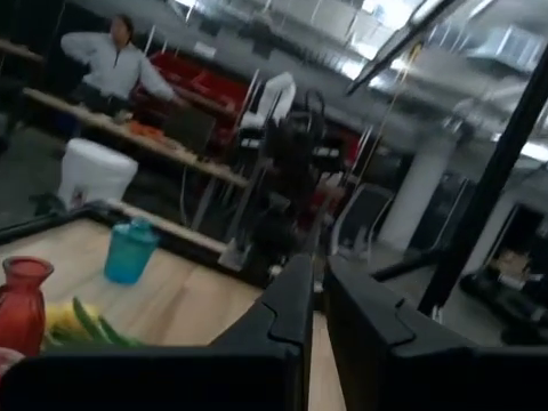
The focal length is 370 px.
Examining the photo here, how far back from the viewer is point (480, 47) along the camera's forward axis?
4.11m

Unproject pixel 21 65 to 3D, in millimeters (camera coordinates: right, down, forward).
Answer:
(-2460, -1360, 3667)

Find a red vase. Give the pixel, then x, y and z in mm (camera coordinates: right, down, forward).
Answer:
(13, 301), at (-221, 82, 317)

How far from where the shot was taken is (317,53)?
467.3 cm

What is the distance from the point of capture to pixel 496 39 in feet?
12.94

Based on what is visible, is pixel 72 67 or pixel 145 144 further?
pixel 72 67

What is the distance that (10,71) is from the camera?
3651 mm

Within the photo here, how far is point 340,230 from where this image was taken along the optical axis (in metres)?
3.51

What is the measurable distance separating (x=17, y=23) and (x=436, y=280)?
4649mm

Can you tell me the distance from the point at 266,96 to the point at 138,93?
141.6 cm

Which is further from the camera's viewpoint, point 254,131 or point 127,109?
point 127,109

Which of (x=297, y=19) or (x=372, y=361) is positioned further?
(x=297, y=19)

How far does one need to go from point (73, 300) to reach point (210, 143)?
10.261ft

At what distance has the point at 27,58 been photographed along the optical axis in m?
3.64

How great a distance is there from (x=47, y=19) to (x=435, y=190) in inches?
187.73

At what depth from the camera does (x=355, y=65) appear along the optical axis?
4.63m

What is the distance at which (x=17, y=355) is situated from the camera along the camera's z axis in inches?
7.13

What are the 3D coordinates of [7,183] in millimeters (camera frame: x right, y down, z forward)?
(-1975, -164, 2788)
